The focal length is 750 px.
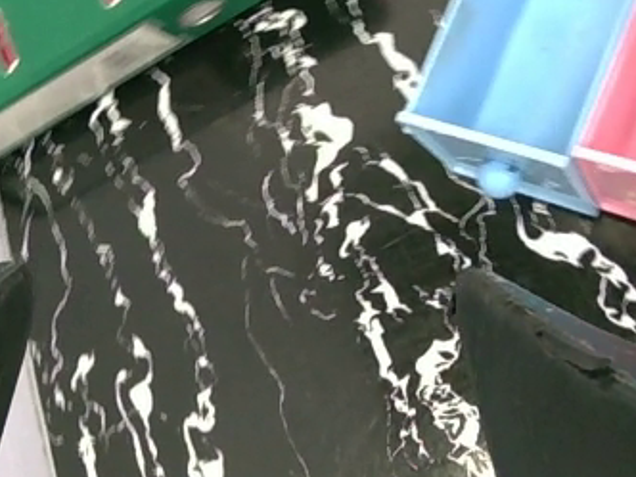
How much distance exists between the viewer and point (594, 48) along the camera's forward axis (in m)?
0.372

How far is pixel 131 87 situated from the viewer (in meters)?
0.487

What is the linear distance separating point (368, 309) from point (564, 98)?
0.470 feet

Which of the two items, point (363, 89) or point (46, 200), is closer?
point (363, 89)

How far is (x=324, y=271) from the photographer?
0.409 meters

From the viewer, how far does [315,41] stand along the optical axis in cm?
43.8

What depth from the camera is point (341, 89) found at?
1.395 feet

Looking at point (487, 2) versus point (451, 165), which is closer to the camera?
point (487, 2)

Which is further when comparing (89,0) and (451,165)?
(89,0)

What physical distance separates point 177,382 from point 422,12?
0.251 metres

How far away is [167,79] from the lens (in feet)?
1.560

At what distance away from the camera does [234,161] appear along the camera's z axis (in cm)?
44.4

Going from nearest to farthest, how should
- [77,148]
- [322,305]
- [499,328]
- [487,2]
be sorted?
[499,328]
[487,2]
[322,305]
[77,148]

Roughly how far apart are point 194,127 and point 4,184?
0.160 metres

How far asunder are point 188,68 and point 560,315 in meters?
0.392

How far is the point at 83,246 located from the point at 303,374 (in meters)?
0.175

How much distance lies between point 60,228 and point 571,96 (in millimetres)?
324

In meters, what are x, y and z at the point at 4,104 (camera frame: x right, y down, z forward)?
(-0.191, -0.082, 0.436)

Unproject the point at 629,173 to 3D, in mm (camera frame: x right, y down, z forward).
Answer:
(114, -25, 285)

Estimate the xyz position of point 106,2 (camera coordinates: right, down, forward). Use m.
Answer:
(-0.120, -0.134, 0.406)

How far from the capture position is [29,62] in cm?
42.3

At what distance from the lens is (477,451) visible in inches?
14.28

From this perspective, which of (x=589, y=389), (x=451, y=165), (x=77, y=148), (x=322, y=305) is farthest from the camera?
(x=77, y=148)
